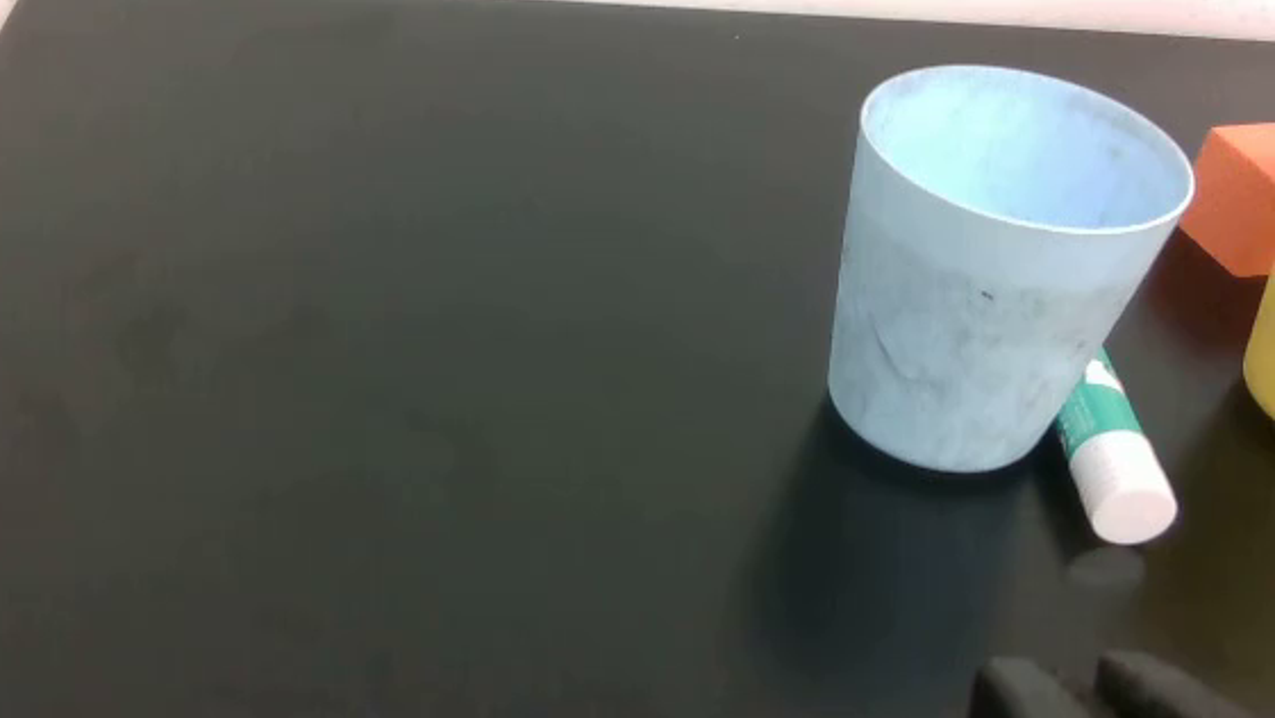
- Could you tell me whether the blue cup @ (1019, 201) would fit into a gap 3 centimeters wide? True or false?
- false
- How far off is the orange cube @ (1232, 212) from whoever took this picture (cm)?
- 47.8 centimeters
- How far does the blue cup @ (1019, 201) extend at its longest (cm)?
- 10.7 centimeters
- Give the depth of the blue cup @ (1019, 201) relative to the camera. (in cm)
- 38.1 centimeters
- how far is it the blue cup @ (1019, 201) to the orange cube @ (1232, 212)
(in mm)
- 143 millimeters
